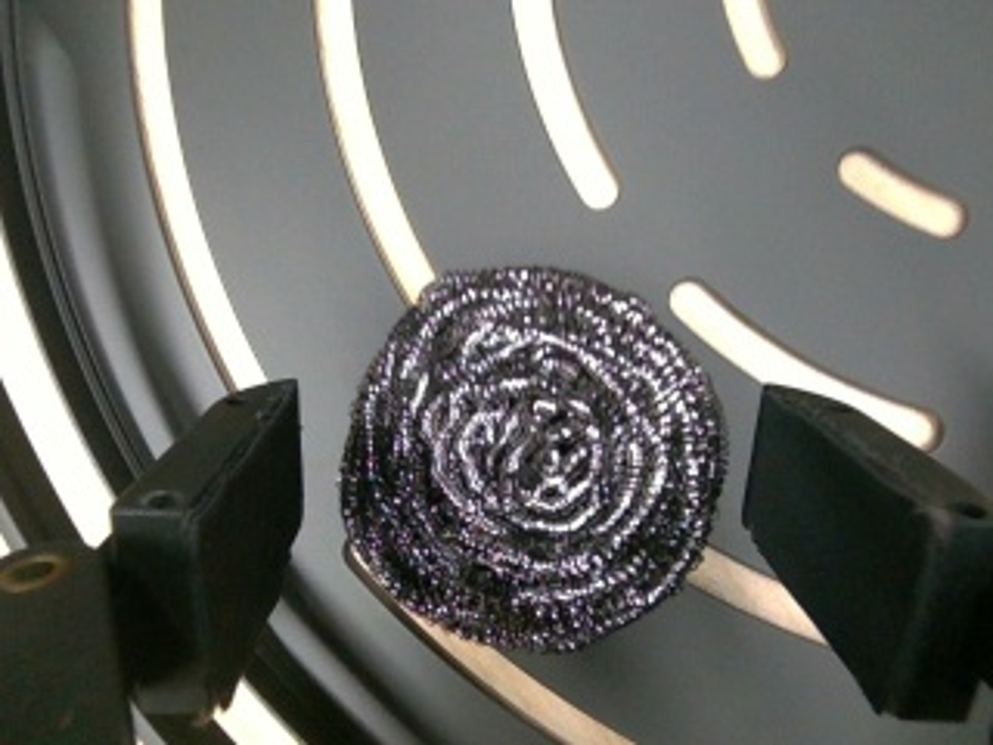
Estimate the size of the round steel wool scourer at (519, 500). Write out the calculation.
Physical size: about 5.7 cm
Edge pixels: (473, 641), (593, 281)
Size in pixels = sqrt((593 - 473)^2 + (641 - 281)^2) = 379 px
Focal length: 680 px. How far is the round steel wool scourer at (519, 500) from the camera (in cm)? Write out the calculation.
Depth = focal length * physical size / size in pixels = 680 * 5.7 / 379 = 10.2 cm
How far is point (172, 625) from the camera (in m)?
0.067
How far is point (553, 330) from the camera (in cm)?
9.6
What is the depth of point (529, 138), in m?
0.136
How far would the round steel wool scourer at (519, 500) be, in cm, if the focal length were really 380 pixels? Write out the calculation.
Depth = focal length * physical size / size in pixels = 380 * 5.7 / 379 = 5.7 cm
